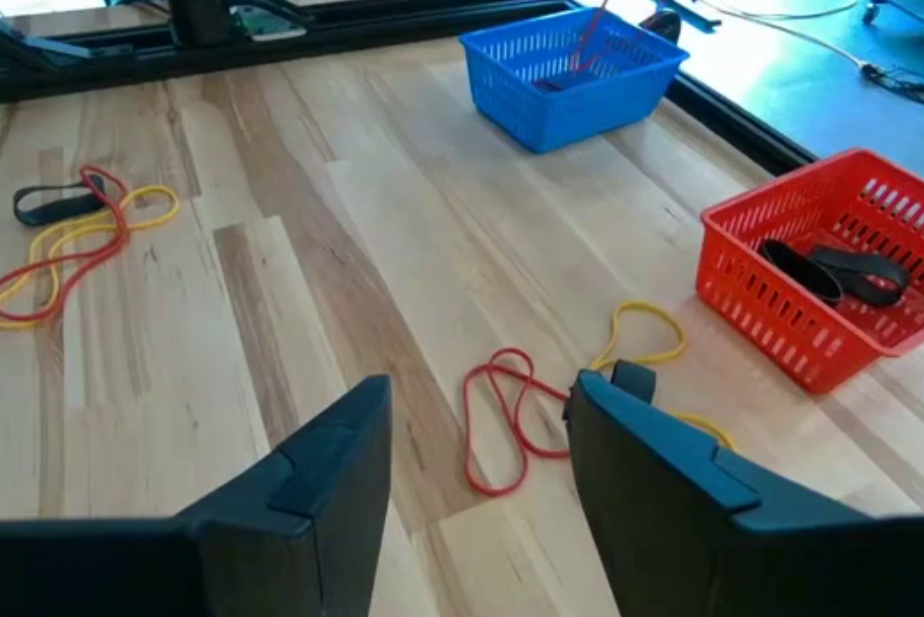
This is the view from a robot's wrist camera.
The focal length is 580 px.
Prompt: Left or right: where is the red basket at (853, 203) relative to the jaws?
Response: right

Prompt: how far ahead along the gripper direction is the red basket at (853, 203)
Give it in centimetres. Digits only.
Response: 27.5

